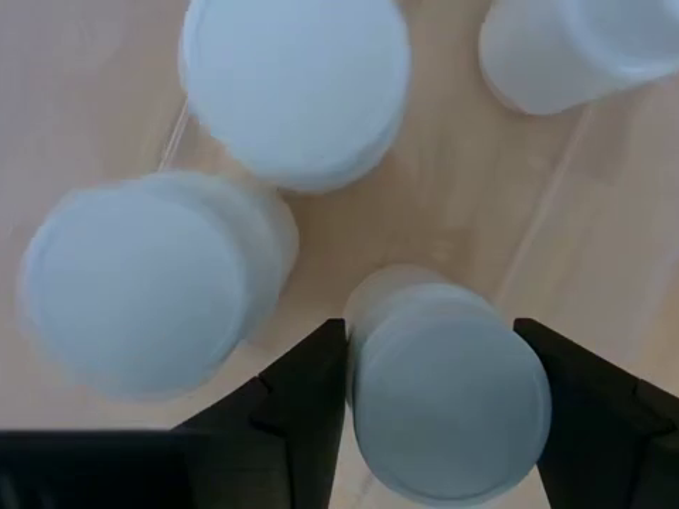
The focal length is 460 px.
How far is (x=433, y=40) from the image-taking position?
0.149 meters

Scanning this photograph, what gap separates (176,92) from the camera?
148 millimetres

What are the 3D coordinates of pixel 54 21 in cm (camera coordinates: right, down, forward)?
(-8.5, -7.0, 14.3)

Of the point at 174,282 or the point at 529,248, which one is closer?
the point at 174,282

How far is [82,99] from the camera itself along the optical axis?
0.146 metres

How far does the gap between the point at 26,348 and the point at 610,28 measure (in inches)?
7.39

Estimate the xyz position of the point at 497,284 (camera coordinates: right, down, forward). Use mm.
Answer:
(57, 11, 162)

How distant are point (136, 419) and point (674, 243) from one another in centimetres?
20.5

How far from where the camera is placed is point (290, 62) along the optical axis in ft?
0.254

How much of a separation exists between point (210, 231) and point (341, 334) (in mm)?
35

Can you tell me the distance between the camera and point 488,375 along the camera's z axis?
79mm

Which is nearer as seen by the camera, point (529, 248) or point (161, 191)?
point (161, 191)

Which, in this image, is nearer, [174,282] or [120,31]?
[174,282]

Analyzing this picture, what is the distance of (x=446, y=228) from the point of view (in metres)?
0.158

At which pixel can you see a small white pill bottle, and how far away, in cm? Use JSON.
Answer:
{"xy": [443, 382], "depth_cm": 7.9}

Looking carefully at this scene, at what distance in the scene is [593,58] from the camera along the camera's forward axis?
0.325ft

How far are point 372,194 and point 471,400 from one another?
90 mm

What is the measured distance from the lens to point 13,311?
0.154 meters
